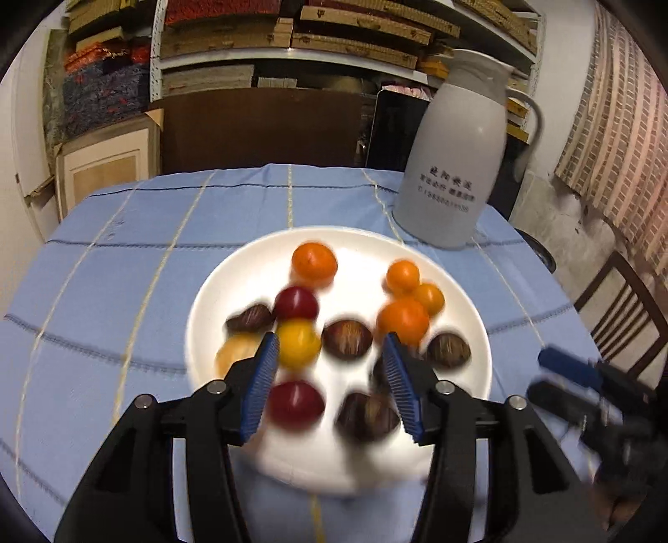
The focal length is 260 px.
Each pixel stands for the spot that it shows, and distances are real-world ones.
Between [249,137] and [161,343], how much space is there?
0.938m

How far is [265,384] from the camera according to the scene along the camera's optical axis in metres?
0.089

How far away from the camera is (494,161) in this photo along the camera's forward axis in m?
0.274

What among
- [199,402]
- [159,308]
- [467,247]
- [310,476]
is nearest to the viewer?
[199,402]

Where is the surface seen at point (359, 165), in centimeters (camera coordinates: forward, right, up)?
(106.5, 12.8, 48.8)

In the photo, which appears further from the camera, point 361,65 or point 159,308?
point 361,65

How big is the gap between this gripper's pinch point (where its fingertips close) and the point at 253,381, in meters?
0.058

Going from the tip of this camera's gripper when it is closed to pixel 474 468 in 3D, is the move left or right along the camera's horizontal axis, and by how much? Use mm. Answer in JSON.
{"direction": "right", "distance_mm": 35}

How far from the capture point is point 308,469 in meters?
0.119

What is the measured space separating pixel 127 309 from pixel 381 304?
266 millimetres

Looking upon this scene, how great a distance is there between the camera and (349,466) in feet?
0.434

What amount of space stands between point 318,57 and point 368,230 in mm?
875

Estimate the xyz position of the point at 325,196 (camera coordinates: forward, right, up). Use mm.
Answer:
(416, -9, 131)

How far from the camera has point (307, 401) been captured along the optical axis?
0.453ft

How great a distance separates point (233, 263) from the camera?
22.8 cm

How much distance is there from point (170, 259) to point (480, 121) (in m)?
0.418

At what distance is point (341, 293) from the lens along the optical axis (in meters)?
0.256

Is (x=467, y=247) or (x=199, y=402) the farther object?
(x=467, y=247)

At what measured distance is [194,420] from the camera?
5.6 cm

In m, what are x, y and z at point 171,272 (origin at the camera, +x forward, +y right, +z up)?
(0.250, -0.179, 0.003)

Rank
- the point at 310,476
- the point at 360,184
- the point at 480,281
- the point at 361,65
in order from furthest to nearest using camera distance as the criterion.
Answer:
the point at 361,65, the point at 360,184, the point at 480,281, the point at 310,476

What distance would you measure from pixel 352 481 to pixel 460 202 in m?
0.333

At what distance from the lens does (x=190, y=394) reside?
0.163 m

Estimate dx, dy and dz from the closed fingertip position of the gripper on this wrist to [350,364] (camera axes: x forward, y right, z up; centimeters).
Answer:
(6.8, 1.7, -3.7)

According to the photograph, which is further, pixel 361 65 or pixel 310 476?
pixel 361 65

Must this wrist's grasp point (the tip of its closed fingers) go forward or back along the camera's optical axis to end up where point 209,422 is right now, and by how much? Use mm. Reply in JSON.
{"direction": "back", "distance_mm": 74}

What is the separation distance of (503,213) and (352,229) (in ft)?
4.610
